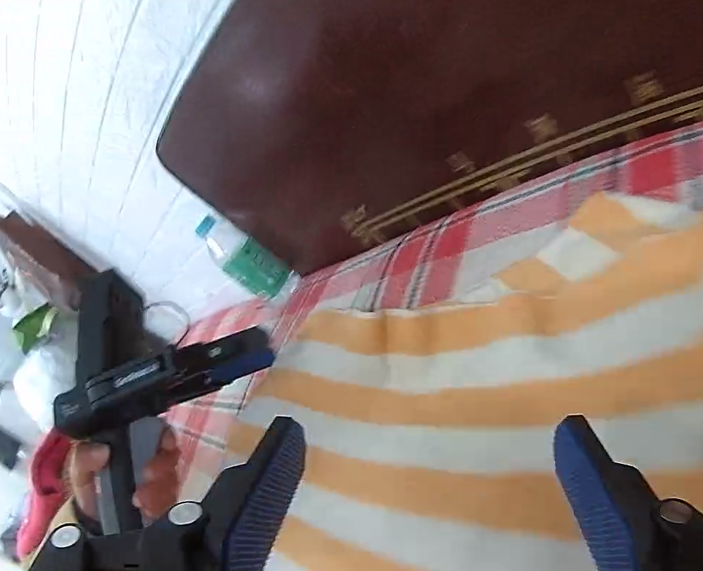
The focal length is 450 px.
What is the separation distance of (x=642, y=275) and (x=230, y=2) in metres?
0.31

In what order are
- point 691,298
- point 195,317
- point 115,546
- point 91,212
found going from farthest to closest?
point 195,317 > point 91,212 > point 691,298 > point 115,546

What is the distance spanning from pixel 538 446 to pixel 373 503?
0.300 ft

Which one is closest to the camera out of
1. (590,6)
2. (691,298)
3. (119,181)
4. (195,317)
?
(691,298)

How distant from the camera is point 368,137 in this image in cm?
30.5

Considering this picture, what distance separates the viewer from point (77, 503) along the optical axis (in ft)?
0.85

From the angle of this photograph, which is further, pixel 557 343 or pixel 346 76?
pixel 346 76

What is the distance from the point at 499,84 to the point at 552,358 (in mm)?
158

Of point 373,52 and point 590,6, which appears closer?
point 590,6

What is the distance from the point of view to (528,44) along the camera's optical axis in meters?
0.20

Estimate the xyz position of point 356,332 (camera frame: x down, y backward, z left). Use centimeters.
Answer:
(3.1, -29.4, -0.3)

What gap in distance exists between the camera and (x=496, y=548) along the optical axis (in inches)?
5.65

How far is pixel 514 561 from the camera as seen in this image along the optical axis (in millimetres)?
134

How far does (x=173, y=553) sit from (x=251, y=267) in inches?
17.06

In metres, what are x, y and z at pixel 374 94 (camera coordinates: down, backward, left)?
(-0.123, -0.273, -0.011)

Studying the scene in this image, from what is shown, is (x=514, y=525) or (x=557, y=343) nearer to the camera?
(x=514, y=525)

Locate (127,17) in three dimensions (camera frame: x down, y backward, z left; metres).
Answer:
(-0.225, -0.303, 0.203)

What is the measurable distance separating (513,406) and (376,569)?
0.10 metres

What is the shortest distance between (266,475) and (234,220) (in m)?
0.39

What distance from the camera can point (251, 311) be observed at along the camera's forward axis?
548mm

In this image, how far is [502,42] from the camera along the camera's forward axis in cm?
21.0

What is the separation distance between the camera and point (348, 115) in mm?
295

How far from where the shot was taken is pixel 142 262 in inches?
27.13
